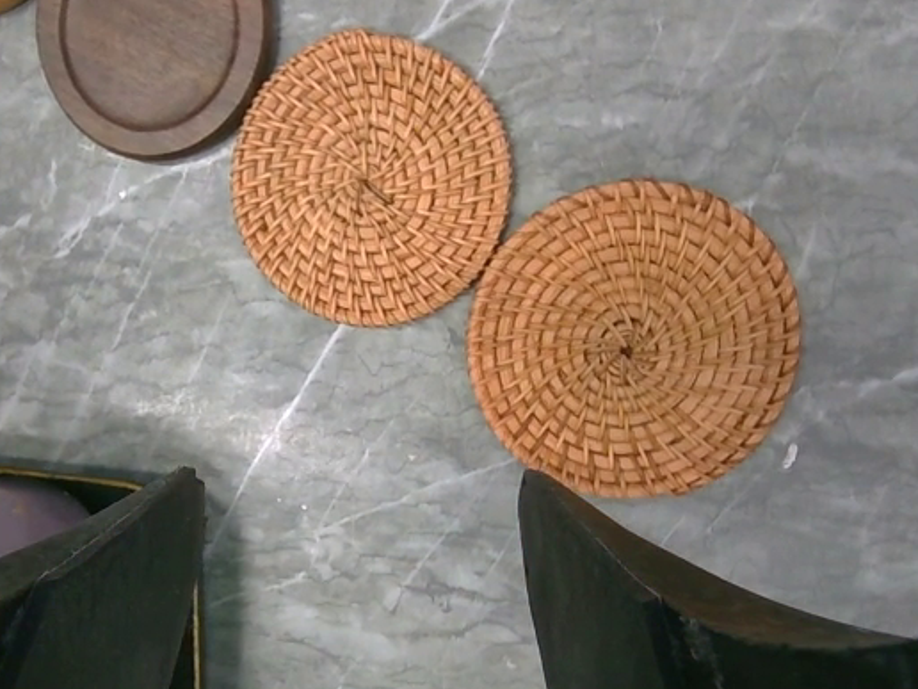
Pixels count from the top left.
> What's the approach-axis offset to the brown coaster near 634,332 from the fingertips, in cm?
About 8.5 centimeters
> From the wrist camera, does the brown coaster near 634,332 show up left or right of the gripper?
Right
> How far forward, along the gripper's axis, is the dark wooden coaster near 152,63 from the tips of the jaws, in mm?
About 168 millimeters
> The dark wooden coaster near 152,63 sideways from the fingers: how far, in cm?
7.9 centimeters to the left
